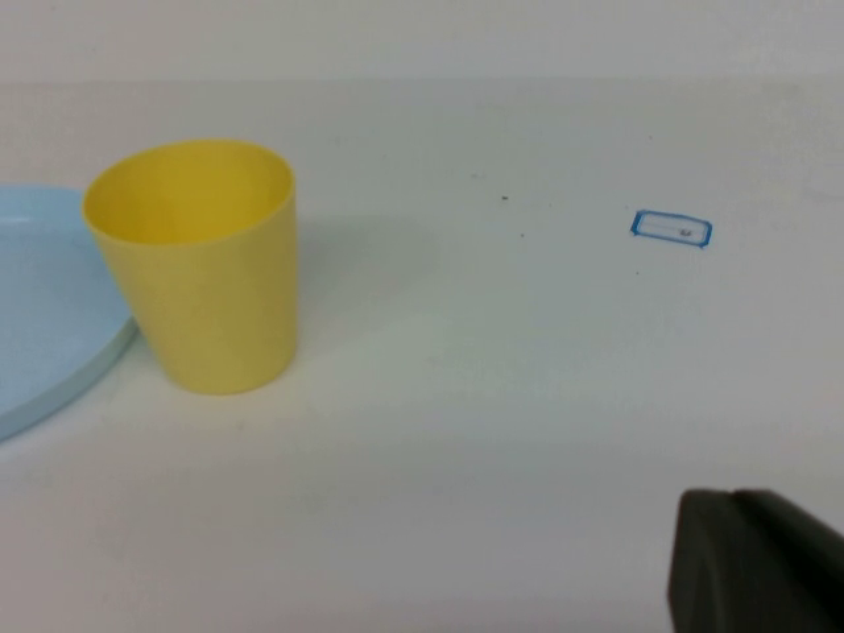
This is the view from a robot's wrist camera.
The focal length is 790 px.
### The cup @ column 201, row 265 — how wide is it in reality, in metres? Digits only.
0.065

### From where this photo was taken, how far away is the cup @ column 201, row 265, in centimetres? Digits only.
27.0

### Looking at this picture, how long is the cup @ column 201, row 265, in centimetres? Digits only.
10.2

